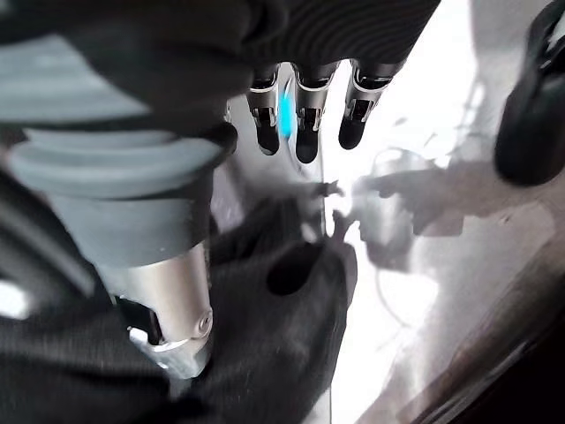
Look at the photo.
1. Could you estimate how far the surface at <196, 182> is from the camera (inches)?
Approx. 2.5 inches
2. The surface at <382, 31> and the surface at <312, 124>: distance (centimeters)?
Approx. 11.4 centimeters
